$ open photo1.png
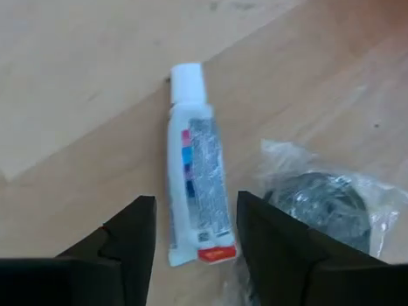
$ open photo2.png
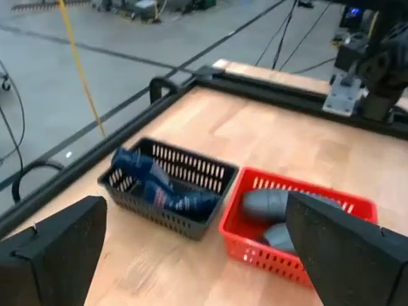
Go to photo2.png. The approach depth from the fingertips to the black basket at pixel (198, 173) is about 27.9 cm.
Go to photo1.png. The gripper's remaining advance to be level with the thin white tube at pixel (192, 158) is 3.2 cm.
